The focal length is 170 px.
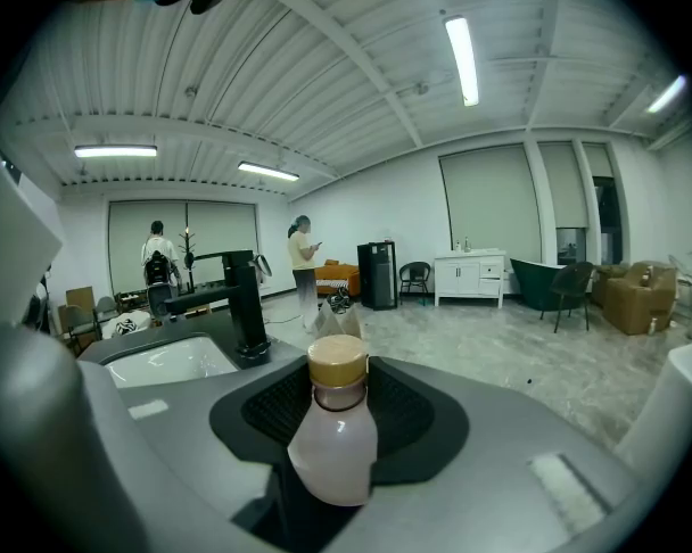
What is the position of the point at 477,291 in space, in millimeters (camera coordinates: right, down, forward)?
(1819, 212, 2042)

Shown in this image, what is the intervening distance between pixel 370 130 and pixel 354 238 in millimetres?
2089

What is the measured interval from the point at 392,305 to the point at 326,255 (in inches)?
90.35

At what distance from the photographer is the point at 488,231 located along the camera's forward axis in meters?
2.26

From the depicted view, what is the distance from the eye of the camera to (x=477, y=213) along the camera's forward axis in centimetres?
231.5

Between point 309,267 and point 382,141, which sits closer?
point 309,267

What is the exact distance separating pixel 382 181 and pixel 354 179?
68.7 centimetres

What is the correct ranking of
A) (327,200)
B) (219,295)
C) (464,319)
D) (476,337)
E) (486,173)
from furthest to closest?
(327,200), (486,173), (464,319), (476,337), (219,295)

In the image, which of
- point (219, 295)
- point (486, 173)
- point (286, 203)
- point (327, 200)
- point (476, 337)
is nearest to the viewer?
point (219, 295)

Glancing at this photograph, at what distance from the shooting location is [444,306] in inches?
89.81

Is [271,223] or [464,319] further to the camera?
[271,223]

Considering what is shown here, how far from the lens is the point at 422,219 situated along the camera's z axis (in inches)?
110.87

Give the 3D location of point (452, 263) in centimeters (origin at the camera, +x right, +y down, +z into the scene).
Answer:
(149.3, -18.4, 218.9)

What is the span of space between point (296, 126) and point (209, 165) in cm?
182.4

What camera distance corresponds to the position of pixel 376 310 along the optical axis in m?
2.51

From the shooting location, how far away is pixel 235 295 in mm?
248

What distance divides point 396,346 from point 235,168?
400.8 centimetres

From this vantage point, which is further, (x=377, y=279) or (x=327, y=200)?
(x=327, y=200)

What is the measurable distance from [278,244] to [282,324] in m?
2.88

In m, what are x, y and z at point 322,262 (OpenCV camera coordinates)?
(-0.594, -0.363, 4.340)

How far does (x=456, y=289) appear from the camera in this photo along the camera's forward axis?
7.221ft

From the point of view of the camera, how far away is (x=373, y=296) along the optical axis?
2.52 m

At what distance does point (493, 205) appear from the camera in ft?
7.02
